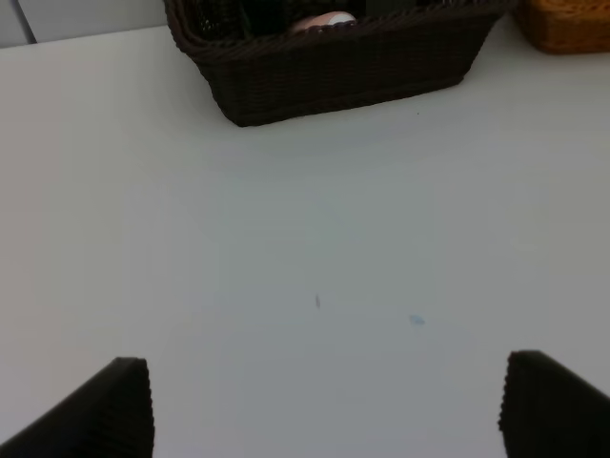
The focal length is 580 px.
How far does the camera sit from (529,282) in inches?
15.48

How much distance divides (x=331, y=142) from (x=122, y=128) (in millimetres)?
186

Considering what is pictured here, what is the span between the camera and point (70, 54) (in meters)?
0.590

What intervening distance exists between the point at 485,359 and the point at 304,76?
0.859 feet

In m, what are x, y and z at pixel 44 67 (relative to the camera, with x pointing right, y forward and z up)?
(-0.263, 0.577, 0.163)

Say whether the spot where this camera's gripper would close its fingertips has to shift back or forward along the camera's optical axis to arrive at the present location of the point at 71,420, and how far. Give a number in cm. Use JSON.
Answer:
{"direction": "back", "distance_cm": 3.1}

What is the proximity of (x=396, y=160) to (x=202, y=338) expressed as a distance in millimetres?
218

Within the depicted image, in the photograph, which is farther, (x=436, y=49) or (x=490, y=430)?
(x=436, y=49)

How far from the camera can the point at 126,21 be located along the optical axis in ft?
2.055

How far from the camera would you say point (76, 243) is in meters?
0.427

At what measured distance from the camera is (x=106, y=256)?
1.374ft

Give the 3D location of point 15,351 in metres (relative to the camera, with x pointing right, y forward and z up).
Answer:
(-0.185, 0.367, -0.075)

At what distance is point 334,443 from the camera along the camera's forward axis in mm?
322

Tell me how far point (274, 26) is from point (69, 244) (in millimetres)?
295

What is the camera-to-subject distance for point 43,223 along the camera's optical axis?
441 millimetres

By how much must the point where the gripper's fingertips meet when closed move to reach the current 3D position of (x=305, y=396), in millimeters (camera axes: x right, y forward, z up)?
(-6, 217, -66)

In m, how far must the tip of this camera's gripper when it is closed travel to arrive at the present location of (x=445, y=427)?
0.230

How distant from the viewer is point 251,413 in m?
0.335

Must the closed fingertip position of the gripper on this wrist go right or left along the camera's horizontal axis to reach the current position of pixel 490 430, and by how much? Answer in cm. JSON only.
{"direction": "right", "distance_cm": 9.7}

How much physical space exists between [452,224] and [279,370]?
0.172m

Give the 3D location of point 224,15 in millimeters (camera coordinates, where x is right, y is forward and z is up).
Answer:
(-84, 572, 213)

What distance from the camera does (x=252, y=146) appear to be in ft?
1.625

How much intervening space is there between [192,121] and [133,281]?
0.178m

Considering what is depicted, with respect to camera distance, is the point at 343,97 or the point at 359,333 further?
the point at 343,97
